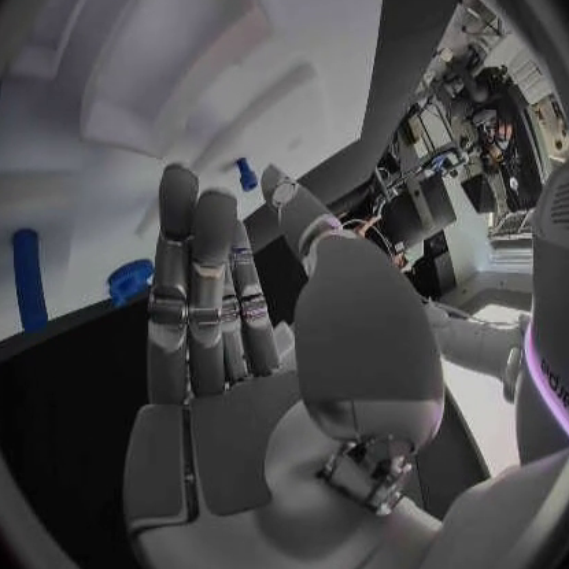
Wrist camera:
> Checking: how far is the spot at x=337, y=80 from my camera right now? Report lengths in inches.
approximately 4 inches
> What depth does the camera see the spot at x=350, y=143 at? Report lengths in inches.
approximately 8 inches
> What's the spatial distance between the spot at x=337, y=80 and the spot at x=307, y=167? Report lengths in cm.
approximately 13 centimetres
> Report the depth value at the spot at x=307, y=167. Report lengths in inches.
approximately 9 inches
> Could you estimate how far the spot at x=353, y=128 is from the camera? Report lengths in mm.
approximately 174 millimetres
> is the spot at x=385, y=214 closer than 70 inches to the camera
yes
